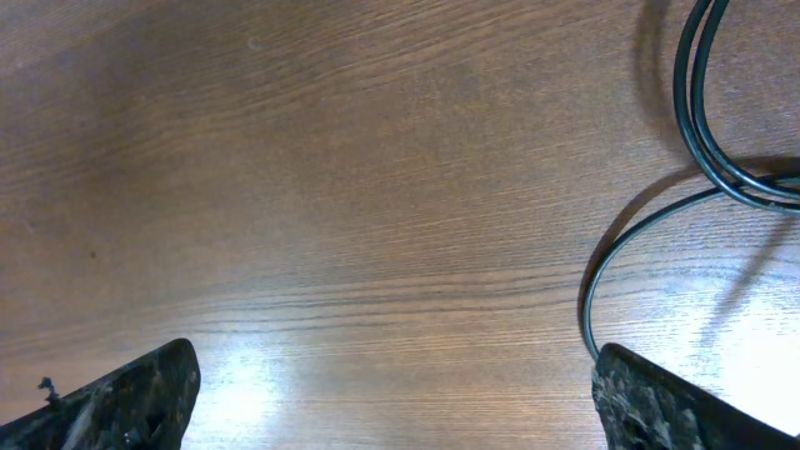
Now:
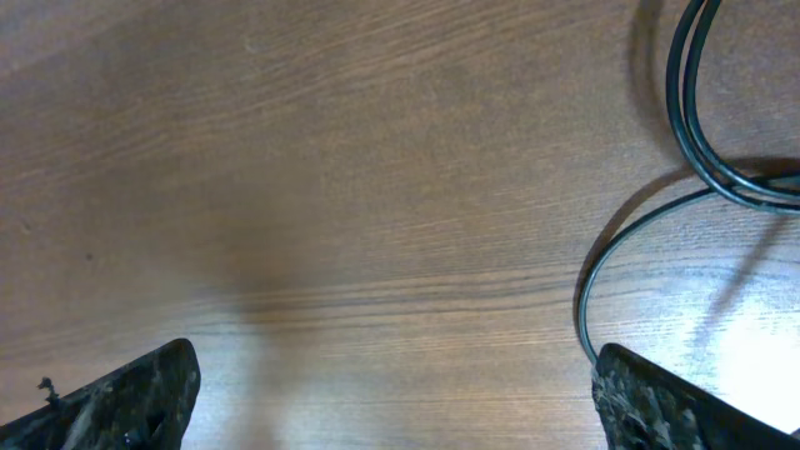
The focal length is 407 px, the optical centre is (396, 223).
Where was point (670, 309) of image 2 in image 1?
[675, 309]
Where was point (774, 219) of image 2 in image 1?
[782, 219]
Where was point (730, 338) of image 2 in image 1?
[736, 338]
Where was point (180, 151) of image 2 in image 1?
[184, 149]
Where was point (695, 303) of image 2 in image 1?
[701, 303]
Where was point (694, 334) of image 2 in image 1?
[700, 334]
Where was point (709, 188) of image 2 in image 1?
[716, 187]
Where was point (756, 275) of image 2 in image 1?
[763, 276]
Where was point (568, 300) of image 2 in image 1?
[572, 300]
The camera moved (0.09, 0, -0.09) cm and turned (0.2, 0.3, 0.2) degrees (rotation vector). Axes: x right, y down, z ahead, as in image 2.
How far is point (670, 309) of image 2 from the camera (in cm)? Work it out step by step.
Match in image 1: (675, 309)
Lens distortion: small
Without the rotation = (675, 309) rotated by (-0.2, -0.3, -0.2) degrees = (672, 309)
Shift in x = 672 - 670 = 2 px, too small to triangulate
Depth ≈ 25.4 cm
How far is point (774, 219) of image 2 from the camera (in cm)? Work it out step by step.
Match in image 1: (782, 219)
Lens distortion: small
Without the rotation = (782, 219) rotated by (-0.2, -0.3, -0.2) degrees = (778, 219)
Shift in x = 778 - 774 = 4 px, too small to triangulate
Depth ≈ 22.8 cm
